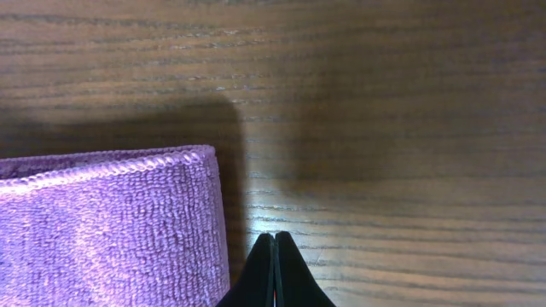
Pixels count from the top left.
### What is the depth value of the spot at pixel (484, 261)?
That's 11.0 centimeters.

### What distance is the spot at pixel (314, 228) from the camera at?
I'd say 11.7 centimeters.

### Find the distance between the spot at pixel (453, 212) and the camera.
Estimated at 10.9 centimeters.

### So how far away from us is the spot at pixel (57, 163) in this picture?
Looks like 11.6 centimeters.

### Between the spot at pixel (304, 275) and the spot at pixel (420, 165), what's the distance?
Around 7.2 centimeters, point to point.

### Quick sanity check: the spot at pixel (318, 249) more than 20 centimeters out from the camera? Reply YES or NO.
NO

